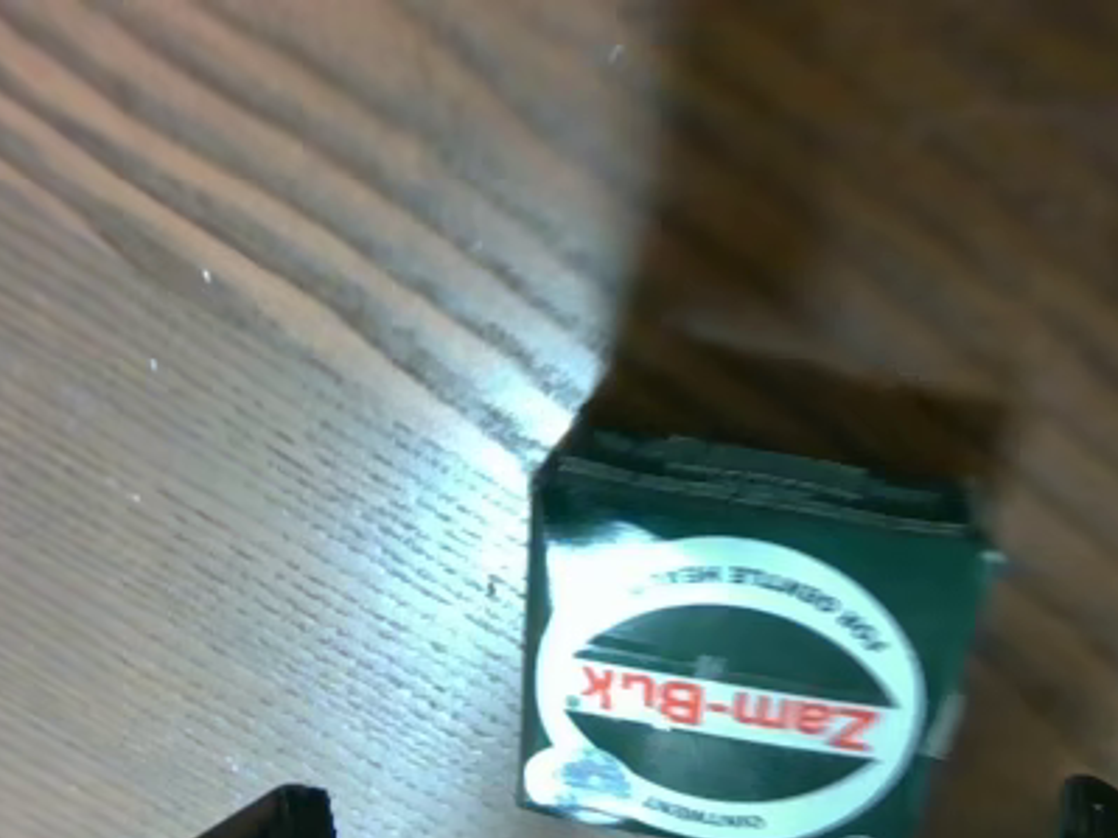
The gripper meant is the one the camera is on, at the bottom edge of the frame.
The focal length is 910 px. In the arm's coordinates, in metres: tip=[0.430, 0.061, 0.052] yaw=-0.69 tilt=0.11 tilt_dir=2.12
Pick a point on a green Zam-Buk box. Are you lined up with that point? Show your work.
Green Zam-Buk box: pixel (743, 674)
Spot straight below the gripper: (688, 644)
Gap right in the image ≈ 0.008 m
Gap up in the image ≈ -0.005 m
Image right, in the arm's axes = (cos(yaw), sin(yaw)) = (cos(-0.69), sin(-0.69)) = (0.771, -0.637)
Image up, in the arm's axes = (-sin(yaw), cos(yaw)) = (0.637, 0.771)
Move = gap right × image right + gap up × image up = 0.008 × (0.771, -0.637) + (-0.005) × (0.637, 0.771) = (0.003, -0.009) m
Target = tip + move = (0.430, 0.061) + (0.003, -0.009) = (0.433, 0.052) m
Length of the move = √(0.003² + (-0.009)²) = 0.009 m
Lined up (within 0.02 m)? 0.009 < 0.02, so yes
